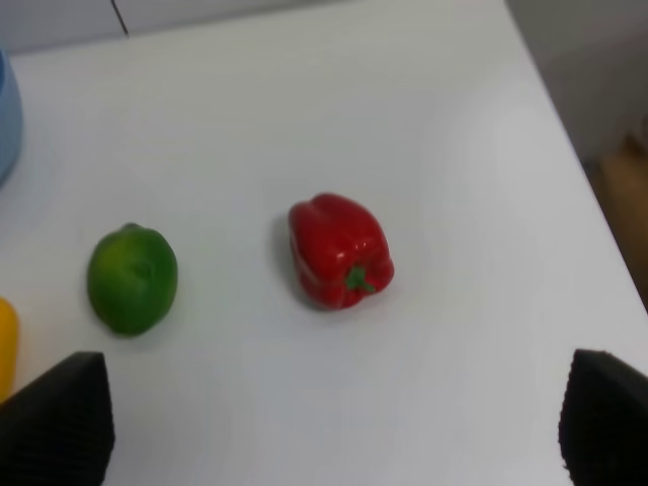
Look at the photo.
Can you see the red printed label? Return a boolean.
False
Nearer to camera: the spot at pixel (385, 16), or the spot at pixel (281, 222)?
The spot at pixel (281, 222).
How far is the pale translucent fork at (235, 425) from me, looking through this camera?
I don't see a pale translucent fork.
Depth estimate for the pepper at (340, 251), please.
0.433 m.
